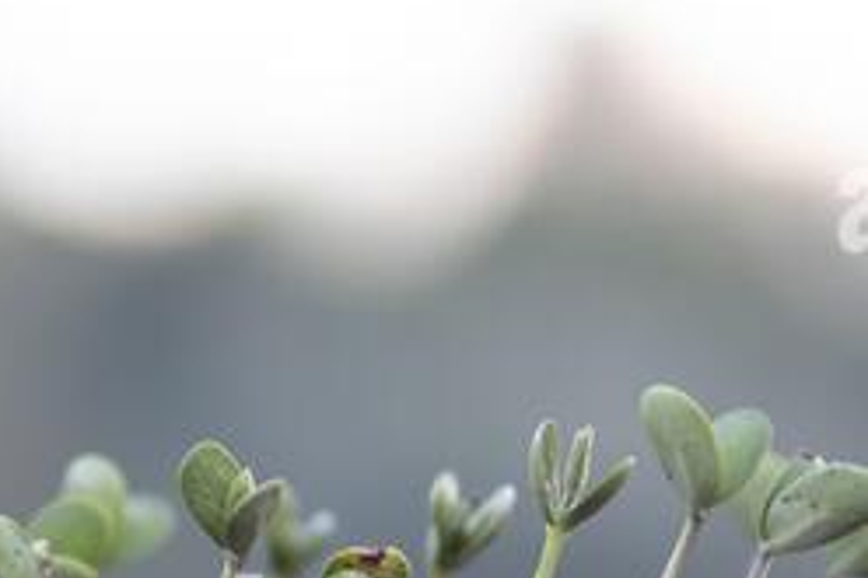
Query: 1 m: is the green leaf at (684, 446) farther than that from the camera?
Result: No
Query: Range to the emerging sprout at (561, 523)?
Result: The depth is 42.9 cm.
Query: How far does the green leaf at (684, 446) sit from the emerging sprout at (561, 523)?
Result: Approximately 2.1 cm.
